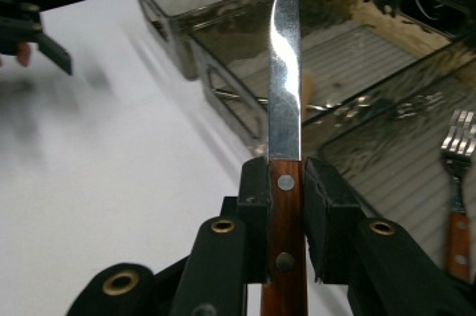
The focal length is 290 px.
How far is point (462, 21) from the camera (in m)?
0.298
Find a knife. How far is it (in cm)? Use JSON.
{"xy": [285, 294], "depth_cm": 7.9}
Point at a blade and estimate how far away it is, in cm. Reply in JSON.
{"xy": [285, 102], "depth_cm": 9.9}
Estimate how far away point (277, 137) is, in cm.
9.5
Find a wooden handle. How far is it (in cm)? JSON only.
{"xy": [459, 222], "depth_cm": 20.7}
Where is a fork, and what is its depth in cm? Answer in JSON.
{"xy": [459, 142], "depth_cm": 26.0}
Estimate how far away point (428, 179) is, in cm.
23.9
